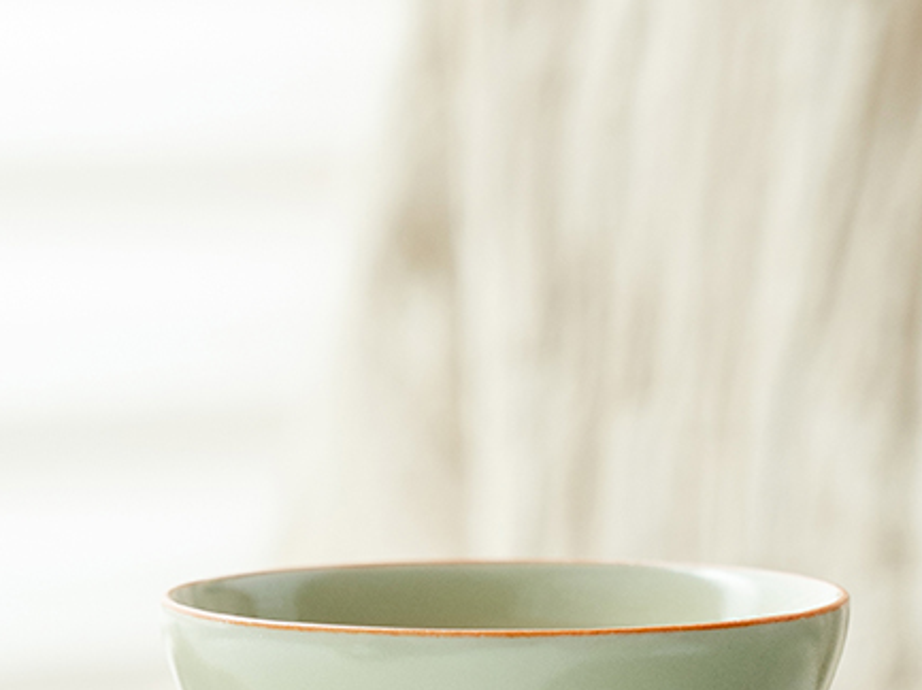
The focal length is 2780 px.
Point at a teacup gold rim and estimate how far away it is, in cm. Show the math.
Position in the image: (503, 631)
Opposite edges: (165, 599), (848, 599)
Span in the image = 848 − 165 = 683 px
True span ≈ 7.2 cm
Depth = focal length × true span ÷ span in the image = 2780 × 7.2 ÷ 683 = 29.3 cm
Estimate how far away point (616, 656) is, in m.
0.273
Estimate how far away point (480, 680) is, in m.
0.272
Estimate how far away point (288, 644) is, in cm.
27.6
